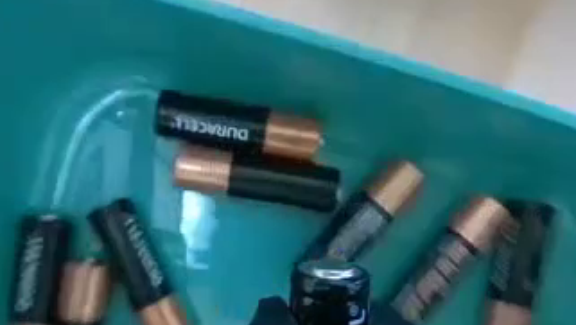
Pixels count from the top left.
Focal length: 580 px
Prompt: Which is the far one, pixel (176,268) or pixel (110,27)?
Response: pixel (176,268)

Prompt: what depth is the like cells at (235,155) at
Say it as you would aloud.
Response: seventeen centimetres

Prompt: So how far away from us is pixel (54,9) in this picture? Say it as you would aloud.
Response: fourteen centimetres

